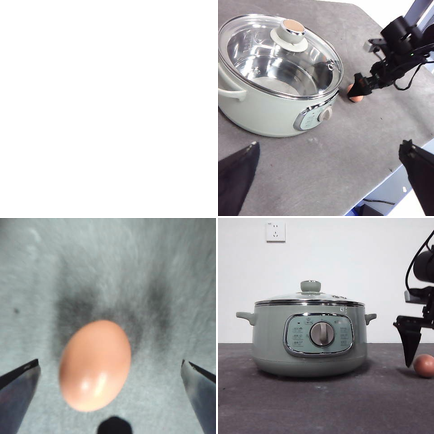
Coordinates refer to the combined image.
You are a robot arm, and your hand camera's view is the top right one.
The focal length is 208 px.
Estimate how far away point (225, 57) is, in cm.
33.7
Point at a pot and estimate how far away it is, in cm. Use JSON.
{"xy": [274, 75], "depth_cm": 52.1}
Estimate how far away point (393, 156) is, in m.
0.529
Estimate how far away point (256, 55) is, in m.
0.469
